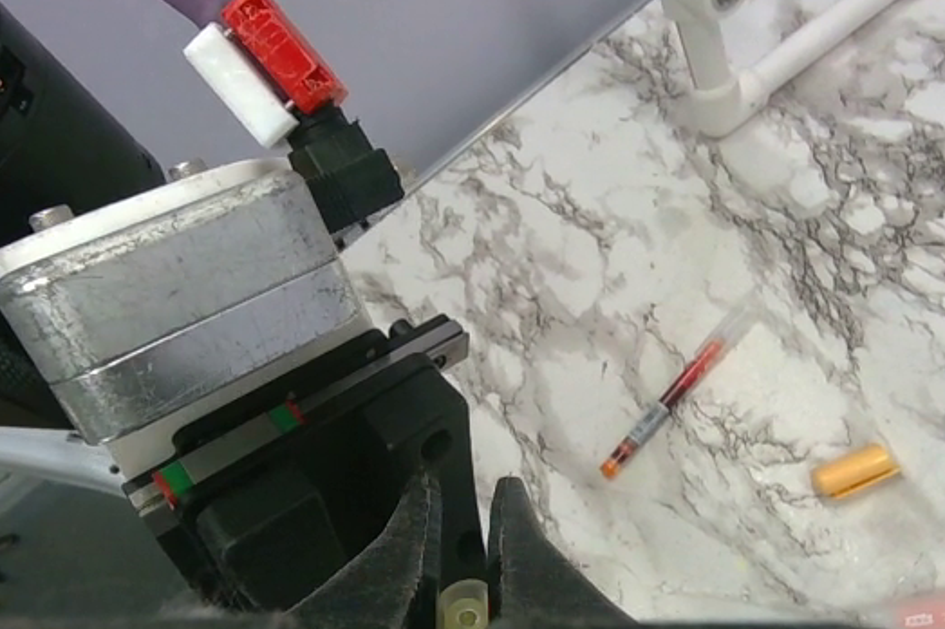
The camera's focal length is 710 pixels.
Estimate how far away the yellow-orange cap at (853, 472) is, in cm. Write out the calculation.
Physical span ≈ 4.1 cm
Edges: (816, 488), (889, 457)
Span in the image = √((889 − 816)² + (488 − 457)²) = 79 px
Distance = focal length × physical span ÷ span in the image = 710 × 4.1 ÷ 79 = 36.8 cm
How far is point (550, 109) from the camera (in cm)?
60.8
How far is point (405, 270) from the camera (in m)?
0.605
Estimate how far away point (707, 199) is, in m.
0.511
